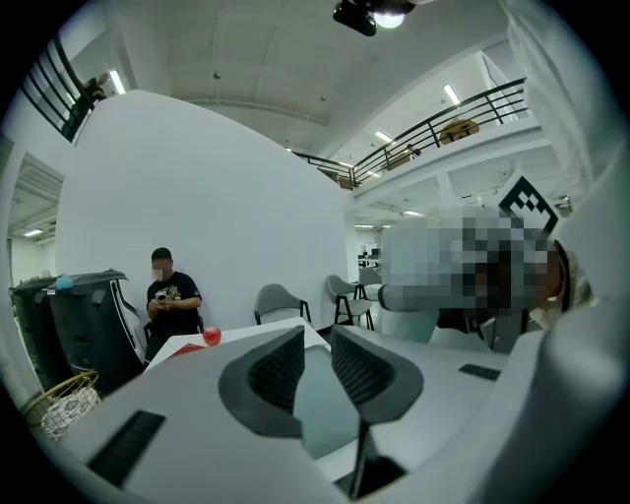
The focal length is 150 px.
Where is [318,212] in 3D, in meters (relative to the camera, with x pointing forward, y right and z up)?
(1.792, 0.050, 0.510)

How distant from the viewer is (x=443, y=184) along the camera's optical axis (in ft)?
6.417

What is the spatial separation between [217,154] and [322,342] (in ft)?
6.247

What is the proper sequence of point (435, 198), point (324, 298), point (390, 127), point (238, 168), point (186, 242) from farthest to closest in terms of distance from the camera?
point (390, 127), point (435, 198), point (324, 298), point (238, 168), point (186, 242)

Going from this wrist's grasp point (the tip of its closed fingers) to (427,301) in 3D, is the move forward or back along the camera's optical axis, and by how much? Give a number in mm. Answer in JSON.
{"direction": "back", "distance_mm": 18}

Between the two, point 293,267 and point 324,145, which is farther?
point 324,145

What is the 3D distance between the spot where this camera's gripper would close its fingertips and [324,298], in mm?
1765

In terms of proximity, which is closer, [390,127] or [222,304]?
[222,304]

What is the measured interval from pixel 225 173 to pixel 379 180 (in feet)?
10.608

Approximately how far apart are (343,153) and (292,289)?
20.554 feet

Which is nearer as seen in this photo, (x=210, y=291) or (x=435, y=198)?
(x=210, y=291)

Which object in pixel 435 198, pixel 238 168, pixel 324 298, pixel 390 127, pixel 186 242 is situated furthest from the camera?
pixel 390 127

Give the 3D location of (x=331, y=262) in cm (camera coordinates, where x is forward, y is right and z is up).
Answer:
(185.5, 21.2, -11.2)

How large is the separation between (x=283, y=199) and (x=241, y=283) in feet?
3.276

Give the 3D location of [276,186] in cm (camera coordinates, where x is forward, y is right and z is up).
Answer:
(155.0, -42.7, 74.8)

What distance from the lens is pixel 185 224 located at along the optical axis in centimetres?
112.5

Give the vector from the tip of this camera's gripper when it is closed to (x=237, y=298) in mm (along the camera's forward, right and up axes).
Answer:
(1226, -761, -393)

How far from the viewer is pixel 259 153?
1.459 m

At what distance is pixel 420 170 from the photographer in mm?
2326

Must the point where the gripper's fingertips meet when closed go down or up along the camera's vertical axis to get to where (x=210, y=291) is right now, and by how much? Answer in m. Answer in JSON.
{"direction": "down", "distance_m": 0.311}

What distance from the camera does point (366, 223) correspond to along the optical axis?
6023 mm

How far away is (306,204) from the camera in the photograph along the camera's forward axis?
5.644ft

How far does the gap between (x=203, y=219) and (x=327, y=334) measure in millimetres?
1945

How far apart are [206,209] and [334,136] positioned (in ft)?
18.094

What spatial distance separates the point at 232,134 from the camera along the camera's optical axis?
1.307 metres

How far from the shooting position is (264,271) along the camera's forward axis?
147.4 cm

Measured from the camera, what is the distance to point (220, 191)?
4.192ft
